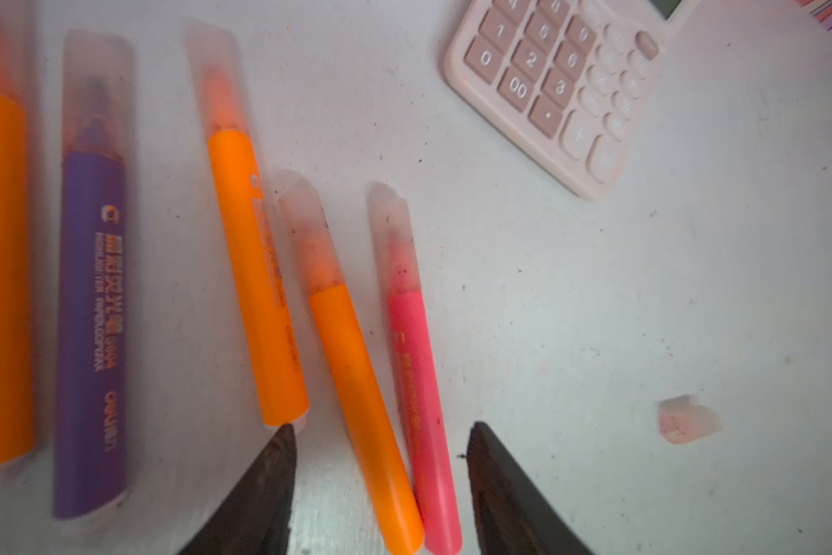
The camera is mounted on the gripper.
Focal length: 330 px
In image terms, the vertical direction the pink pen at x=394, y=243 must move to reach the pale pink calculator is up.
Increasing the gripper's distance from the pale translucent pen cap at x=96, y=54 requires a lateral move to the right.
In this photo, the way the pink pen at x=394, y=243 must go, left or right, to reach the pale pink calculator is right.
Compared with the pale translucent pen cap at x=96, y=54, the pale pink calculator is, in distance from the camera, farther.
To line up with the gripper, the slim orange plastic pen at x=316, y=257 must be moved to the right in this image.
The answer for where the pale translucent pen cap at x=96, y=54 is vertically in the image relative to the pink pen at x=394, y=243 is up.
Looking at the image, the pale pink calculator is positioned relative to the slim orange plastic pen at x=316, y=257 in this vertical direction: up.
